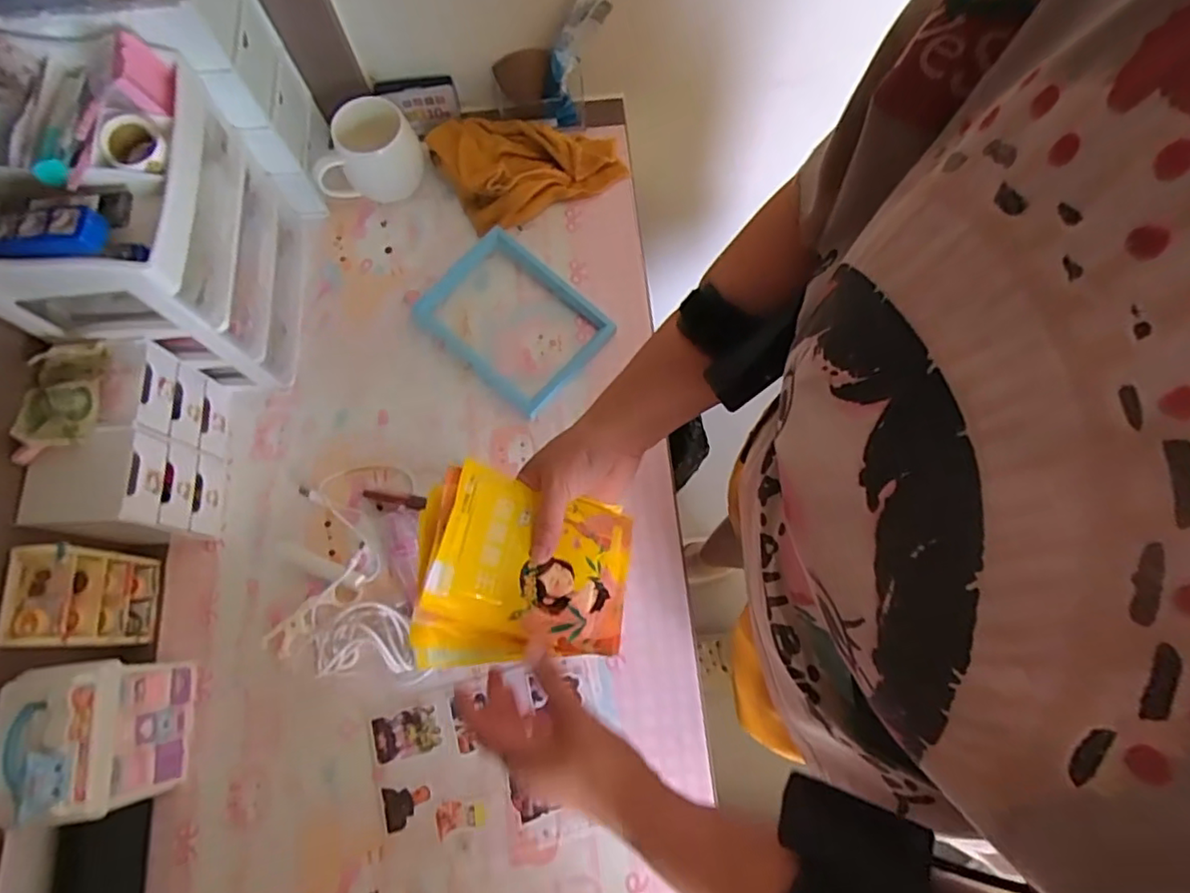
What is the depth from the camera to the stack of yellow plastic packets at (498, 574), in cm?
49.3
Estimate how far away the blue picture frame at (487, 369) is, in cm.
68.1
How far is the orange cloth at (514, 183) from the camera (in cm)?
72.1
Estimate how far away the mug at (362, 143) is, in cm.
69.6
